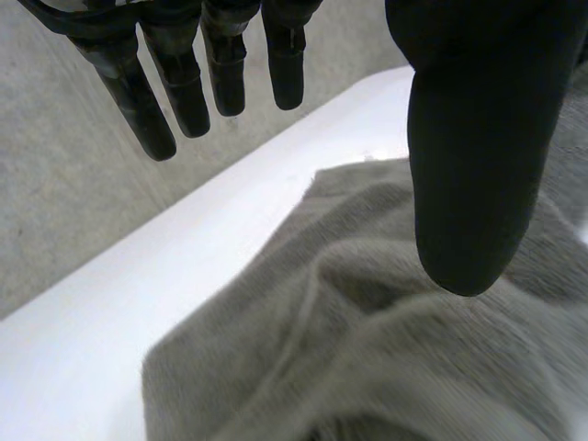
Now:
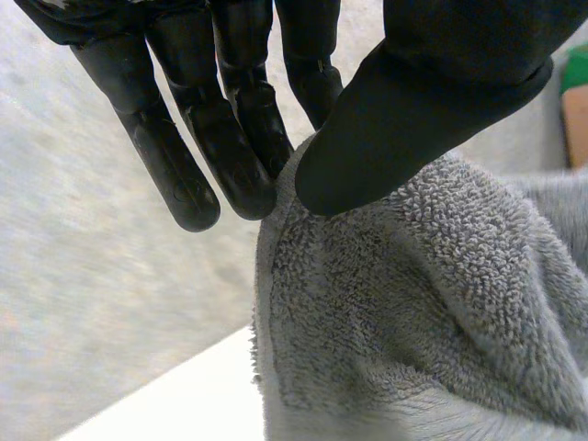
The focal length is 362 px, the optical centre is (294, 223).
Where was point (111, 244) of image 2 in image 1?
[16, 127]
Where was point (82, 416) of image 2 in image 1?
[28, 293]
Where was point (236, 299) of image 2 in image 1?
[161, 177]
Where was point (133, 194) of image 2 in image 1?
[27, 73]
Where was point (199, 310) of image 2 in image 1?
[126, 190]
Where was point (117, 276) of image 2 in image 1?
[30, 159]
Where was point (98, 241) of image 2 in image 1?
[0, 124]
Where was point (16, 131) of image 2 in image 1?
out of view
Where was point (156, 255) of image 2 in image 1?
[69, 138]
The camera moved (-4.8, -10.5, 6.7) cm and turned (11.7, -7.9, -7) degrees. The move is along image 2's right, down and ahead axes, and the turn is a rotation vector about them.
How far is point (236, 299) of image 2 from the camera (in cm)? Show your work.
Same point in image 1: (161, 177)
Lens distortion: small
Without the rotation = (161, 177) rotated by (-11.7, 7.9, 7) degrees = (218, 239)
Parallax in y = 239 - 299 = -60 px
Pixels from centre = 239 - 223 = 16 px
Depth = (focal length * move down - pixels from centre * move ahead) / parallax = (362 * (-10.5) - 16 * 6.7) / (-60) = (-3801 - 107.2) / (-60) = -3908.2 / (-60) = 65.1 cm
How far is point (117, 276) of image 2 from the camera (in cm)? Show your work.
Same point in image 1: (30, 159)
Lens distortion: small
Without the rotation = (30, 159) rotated by (-11.7, 7.9, 7) degrees = (109, 210)
Parallax in y = 210 - 276 = -66 px
Pixels from centre = 210 - 223 = -13 px
Depth = (focal length * move down - pixels from centre * move ahead) / parallax = (362 * (-10.5) - (-13) * 6.7) / (-66) = (-3801 - (-87.1)) / (-66) = -3713.9 / (-66) = 56.3 cm
